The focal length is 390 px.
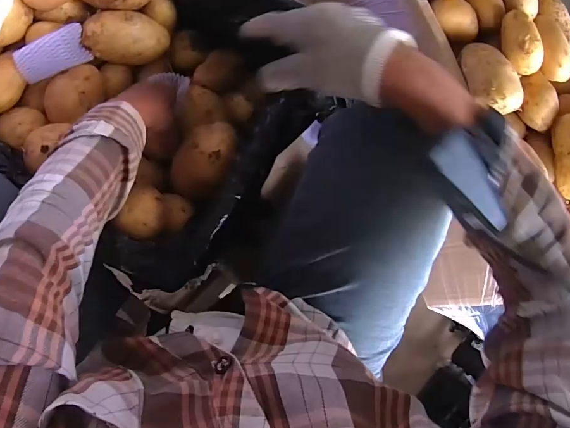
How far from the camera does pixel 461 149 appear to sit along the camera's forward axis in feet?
0.723

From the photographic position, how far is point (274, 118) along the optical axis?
0.396 m

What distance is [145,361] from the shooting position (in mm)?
277

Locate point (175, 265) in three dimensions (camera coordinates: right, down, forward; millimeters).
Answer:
(-110, 52, 381)

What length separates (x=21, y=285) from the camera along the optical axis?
0.631 ft

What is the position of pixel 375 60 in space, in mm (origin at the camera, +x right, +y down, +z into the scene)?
(64, -98, 238)

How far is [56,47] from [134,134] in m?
0.209

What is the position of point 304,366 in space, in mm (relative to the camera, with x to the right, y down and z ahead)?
(18, 105, 259)

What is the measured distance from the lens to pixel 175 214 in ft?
1.412

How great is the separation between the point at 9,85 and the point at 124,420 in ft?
1.432

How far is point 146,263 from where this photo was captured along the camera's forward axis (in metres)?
0.371

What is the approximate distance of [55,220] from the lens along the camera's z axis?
23.5 cm

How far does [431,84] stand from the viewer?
0.233 m

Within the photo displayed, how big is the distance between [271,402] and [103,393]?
0.106 meters

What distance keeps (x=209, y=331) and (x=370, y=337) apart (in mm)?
169

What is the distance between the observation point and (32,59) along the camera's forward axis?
1.249 ft
